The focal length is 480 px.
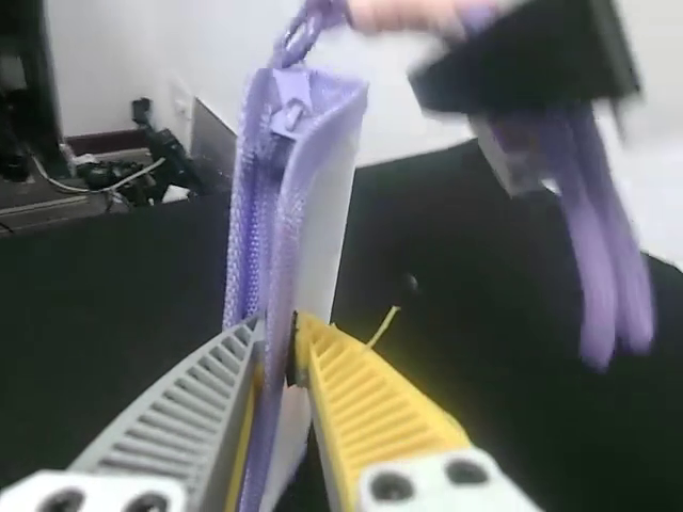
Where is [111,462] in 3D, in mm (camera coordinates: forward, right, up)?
(81, -36, -35)

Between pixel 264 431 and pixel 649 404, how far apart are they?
1.163ft

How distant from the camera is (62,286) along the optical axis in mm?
354

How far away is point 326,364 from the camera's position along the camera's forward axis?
0.361 ft

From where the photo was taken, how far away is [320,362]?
0.110m

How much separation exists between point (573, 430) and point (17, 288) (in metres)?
0.402

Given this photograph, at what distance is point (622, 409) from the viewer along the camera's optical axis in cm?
35.8

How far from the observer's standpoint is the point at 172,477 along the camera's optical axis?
81 millimetres

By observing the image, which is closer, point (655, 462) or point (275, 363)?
point (275, 363)

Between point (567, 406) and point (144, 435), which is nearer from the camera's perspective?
point (144, 435)

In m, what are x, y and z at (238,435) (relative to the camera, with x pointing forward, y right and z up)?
(0.101, -0.019, -0.039)

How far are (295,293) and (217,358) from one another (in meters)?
0.028

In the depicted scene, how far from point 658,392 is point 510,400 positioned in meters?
0.132

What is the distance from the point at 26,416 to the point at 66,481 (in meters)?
0.256

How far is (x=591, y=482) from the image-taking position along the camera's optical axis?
307mm

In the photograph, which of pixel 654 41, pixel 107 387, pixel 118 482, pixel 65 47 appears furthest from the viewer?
pixel 65 47

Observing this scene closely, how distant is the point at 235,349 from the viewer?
11.9 centimetres

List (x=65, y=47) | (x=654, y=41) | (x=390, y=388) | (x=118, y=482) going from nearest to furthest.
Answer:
(x=118, y=482), (x=390, y=388), (x=654, y=41), (x=65, y=47)

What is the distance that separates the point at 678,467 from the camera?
1.077ft

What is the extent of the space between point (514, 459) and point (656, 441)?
11.9 centimetres

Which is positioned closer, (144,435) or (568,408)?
(144,435)

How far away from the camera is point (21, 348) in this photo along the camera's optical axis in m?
0.311

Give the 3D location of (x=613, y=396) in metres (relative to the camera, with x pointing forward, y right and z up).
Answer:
(0.365, 0.212, -0.110)
